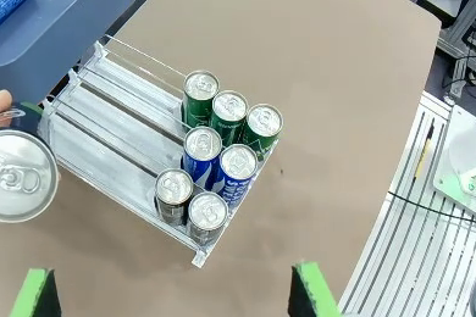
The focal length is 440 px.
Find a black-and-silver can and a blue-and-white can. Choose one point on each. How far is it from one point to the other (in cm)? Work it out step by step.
Black-and-silver can: pixel (175, 188), depth ~ 58.2 cm
Blue-and-white can: pixel (237, 171), depth ~ 57.3 cm
Difference across the image ~ 8.5 cm
Depth difference = 58.2 - 57.3 = 0.9 cm
Straight-line distance = sqrt(difference across the image**2 + depth difference**2) = sqrt(8.5**2 + 0.9**2) = 8.5 cm
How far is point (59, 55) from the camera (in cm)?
51.5
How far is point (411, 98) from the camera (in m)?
0.801
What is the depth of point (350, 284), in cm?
77.2
